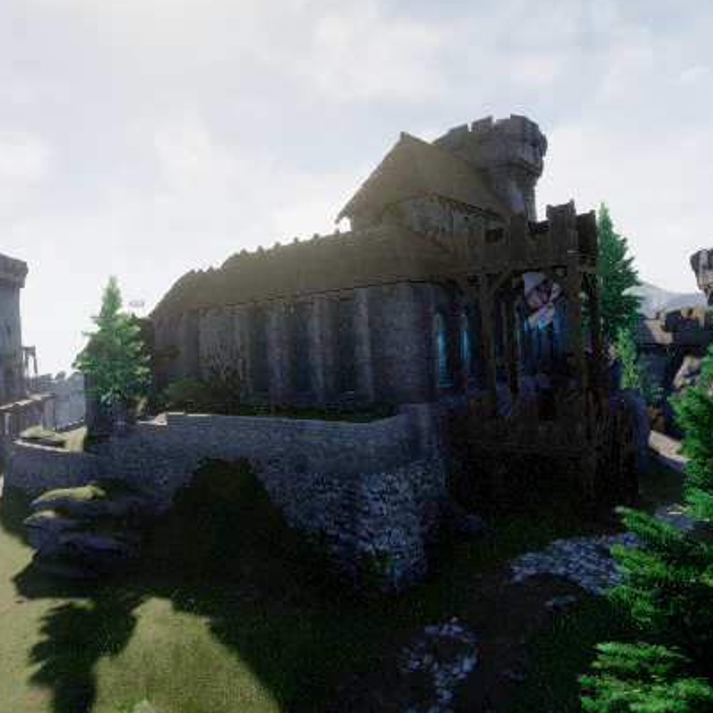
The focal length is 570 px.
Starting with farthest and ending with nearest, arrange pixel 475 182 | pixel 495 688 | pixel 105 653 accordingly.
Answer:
1. pixel 475 182
2. pixel 105 653
3. pixel 495 688

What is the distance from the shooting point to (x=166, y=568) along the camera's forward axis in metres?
26.6

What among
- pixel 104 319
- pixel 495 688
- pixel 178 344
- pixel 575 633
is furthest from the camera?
pixel 178 344

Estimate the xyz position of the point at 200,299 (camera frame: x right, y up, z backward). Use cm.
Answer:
(-1005, 366, -3507)

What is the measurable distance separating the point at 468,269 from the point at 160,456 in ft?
63.1

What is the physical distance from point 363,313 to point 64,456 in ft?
80.0

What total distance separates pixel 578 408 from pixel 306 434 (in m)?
11.4

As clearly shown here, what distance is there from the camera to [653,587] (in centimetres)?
894

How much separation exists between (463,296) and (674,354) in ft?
126

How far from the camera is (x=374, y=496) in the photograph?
22410mm

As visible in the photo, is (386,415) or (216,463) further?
(216,463)

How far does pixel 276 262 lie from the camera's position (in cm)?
3257

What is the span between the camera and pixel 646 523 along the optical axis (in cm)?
934

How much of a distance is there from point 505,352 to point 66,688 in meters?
27.8

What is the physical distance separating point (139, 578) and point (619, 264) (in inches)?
1592

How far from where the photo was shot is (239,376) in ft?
109

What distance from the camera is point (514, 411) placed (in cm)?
2634

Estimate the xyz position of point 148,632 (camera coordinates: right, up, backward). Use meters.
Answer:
(-7.99, -10.43, -21.38)

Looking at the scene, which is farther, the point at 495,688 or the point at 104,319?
the point at 104,319

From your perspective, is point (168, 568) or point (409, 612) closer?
point (409, 612)

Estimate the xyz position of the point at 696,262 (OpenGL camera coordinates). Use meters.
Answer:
(34.80, 10.00, -62.90)

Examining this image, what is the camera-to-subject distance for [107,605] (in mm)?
24315

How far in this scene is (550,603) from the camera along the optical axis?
1922cm
